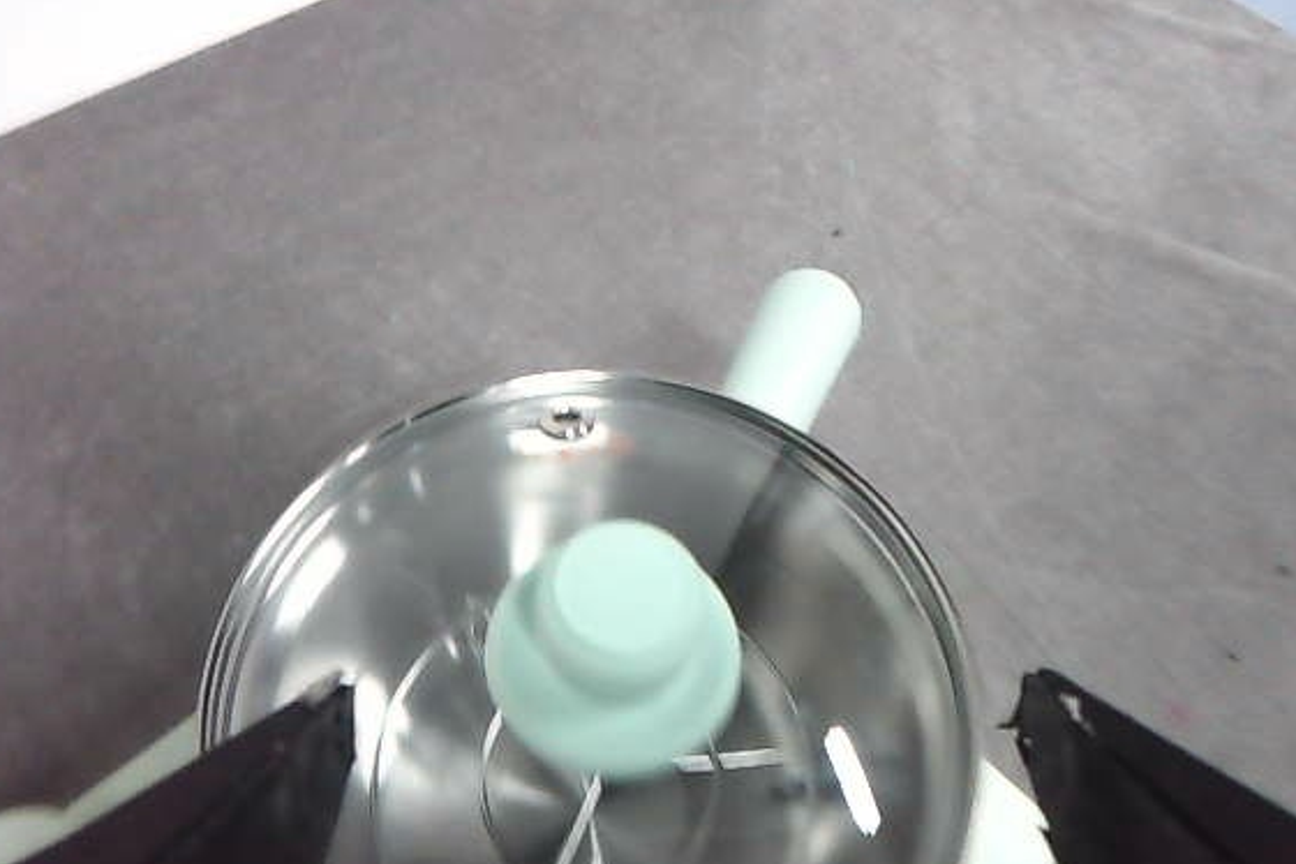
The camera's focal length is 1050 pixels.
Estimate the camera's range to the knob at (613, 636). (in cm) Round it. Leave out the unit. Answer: 19
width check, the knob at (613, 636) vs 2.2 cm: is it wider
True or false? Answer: true
